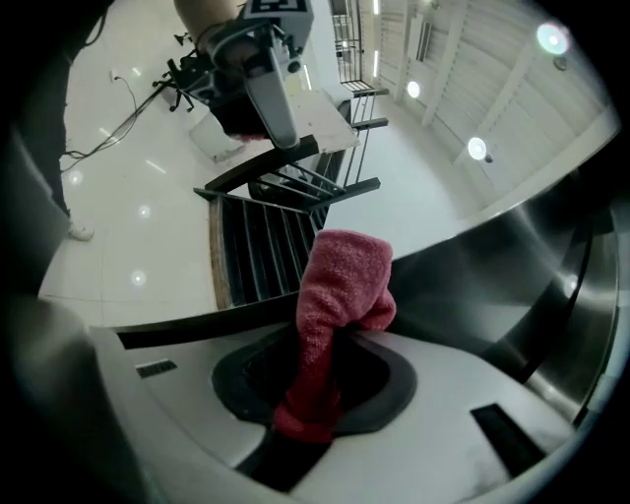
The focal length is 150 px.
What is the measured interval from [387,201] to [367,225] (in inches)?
31.82

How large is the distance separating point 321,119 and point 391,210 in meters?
2.455

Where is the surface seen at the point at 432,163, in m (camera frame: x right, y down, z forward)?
(3.229, -2.304, 3.168)

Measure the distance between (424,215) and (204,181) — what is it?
13.734 ft

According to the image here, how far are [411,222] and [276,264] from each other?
10.173 ft

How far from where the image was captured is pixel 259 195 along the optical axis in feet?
8.032

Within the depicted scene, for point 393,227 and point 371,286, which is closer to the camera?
point 371,286

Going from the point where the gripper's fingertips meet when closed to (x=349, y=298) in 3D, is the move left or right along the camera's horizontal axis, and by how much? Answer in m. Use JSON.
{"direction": "right", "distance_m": 0.028}

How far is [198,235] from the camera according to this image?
1.164 meters

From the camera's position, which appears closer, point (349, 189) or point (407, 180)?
point (349, 189)

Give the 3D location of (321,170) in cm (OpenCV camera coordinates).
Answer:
(9.5, -142.7, 260.0)

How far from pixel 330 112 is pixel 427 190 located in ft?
10.011

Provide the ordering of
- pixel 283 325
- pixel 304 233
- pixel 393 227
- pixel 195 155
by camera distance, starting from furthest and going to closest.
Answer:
pixel 393 227 > pixel 304 233 > pixel 195 155 > pixel 283 325

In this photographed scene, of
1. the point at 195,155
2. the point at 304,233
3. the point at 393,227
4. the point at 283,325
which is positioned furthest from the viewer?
the point at 393,227

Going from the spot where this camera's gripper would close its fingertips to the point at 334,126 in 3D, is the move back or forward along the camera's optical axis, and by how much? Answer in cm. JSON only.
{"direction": "forward", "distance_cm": 143.7}

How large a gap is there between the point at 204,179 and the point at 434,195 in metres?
4.624

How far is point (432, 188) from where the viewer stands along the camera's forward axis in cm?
308.4

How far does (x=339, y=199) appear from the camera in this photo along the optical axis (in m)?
2.442

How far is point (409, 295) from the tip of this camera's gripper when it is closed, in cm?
8.5

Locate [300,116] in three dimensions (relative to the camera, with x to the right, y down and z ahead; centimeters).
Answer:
(-21.5, -179.3, 164.8)

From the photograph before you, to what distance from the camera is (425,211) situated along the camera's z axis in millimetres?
3032

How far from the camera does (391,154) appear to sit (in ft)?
10.866

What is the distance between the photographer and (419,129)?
3.362m

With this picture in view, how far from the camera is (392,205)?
3.199m

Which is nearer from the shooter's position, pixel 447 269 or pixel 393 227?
pixel 447 269

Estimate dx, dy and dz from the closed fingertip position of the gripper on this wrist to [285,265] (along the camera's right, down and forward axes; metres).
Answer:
(-0.369, 0.177, 1.697)

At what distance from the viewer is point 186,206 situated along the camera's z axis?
1.084 meters
